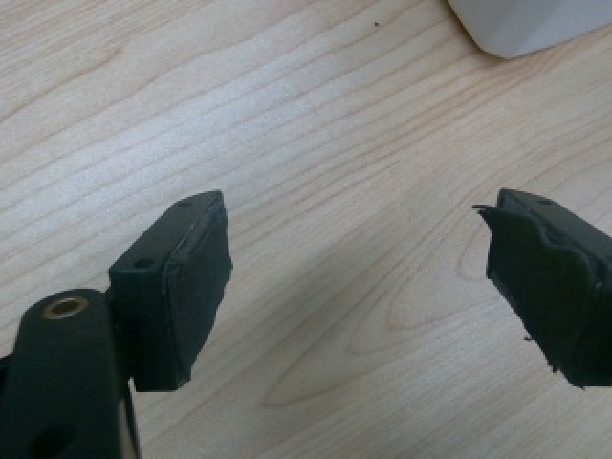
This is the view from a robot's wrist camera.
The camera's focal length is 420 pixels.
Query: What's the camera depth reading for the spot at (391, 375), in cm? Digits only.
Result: 13.4
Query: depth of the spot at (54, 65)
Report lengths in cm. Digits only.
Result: 15.0
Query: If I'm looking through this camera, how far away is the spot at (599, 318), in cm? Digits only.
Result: 6.8
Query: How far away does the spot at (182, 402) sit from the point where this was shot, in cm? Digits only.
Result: 13.2
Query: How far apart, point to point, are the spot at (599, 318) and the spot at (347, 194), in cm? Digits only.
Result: 8.8
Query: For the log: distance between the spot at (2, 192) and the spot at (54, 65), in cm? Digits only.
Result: 4.7
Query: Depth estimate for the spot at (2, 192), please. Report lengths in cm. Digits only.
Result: 14.2
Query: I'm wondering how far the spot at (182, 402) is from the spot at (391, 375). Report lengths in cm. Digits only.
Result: 6.6
